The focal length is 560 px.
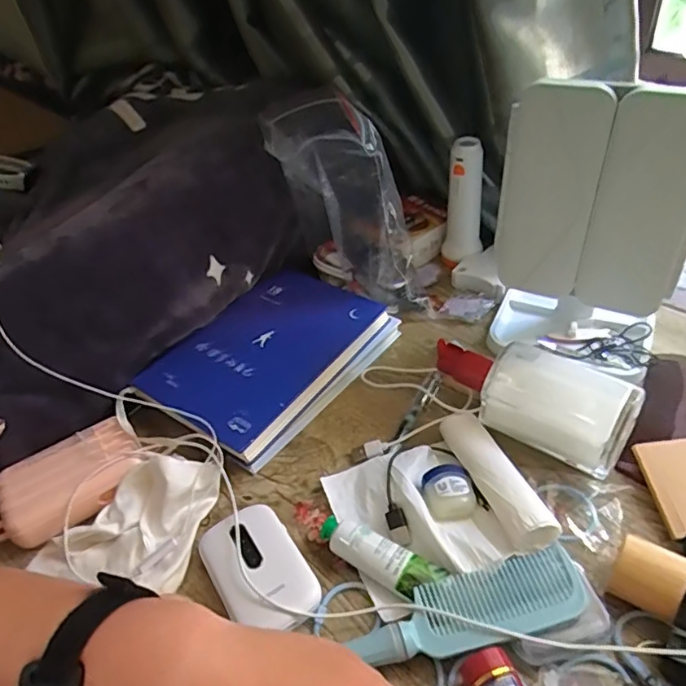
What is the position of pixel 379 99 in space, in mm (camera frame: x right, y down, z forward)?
(41, -276, 635)

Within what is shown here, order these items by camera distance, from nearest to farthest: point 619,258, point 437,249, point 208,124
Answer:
1. point 619,258
2. point 208,124
3. point 437,249

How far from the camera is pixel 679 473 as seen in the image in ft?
1.306

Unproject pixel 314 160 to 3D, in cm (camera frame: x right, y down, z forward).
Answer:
(-2.6, -16.2, 49.8)

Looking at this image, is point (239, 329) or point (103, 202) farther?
point (239, 329)

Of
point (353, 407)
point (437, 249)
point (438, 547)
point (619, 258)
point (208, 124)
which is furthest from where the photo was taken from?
point (437, 249)

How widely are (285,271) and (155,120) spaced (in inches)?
8.88

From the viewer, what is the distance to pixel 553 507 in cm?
40.0

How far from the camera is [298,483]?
0.452m

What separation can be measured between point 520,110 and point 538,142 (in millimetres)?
28

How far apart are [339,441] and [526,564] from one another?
0.591 ft

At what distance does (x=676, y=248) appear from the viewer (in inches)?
16.53

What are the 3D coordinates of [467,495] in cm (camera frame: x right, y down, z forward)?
(8.9, 11.0, 40.3)

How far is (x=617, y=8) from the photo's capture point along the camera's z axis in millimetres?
477

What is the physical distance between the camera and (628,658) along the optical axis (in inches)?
13.03

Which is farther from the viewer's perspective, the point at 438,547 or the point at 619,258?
the point at 619,258

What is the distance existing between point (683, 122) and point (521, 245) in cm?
14.4

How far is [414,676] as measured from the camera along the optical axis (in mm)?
338

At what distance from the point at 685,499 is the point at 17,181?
2.337 ft

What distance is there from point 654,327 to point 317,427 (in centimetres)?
33.2

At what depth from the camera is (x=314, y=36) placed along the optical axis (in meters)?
0.585

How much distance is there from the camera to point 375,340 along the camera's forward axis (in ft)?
1.793

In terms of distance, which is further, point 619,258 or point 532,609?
point 619,258
